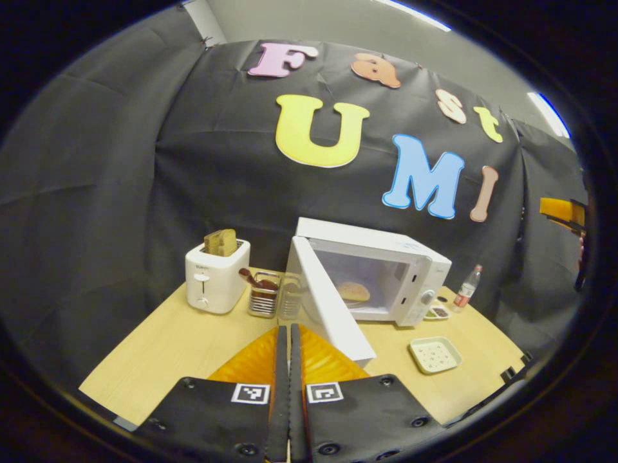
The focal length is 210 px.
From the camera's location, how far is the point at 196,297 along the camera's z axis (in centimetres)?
42.7

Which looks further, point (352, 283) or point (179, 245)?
point (179, 245)

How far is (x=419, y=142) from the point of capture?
701 mm

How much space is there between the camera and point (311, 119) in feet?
2.23

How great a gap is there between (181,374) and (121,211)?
2.243 feet

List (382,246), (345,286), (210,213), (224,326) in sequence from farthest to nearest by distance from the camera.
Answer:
(210,213)
(345,286)
(382,246)
(224,326)

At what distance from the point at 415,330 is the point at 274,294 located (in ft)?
1.54

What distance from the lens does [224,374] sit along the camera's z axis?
7.5 cm

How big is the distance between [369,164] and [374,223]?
26.2 centimetres

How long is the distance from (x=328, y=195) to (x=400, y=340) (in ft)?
2.00

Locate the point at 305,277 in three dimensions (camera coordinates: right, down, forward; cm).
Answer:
(-0.4, 7.7, 29.5)

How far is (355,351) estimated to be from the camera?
0.470 feet

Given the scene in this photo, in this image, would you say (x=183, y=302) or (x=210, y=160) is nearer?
(x=183, y=302)

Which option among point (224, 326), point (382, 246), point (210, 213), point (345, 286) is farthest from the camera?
point (210, 213)

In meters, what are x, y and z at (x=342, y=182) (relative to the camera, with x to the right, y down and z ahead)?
(0.125, -0.207, 0.738)

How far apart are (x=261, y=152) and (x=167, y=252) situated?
0.64 meters

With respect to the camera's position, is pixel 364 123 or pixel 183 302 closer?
pixel 183 302

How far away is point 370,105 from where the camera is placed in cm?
67.8

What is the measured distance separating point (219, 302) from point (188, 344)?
5.88 inches

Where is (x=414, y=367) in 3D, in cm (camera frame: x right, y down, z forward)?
(27.8, 37.9, 35.4)

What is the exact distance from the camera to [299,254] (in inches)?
15.11

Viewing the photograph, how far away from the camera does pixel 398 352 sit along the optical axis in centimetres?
42.2

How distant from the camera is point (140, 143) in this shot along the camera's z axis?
1.751 ft
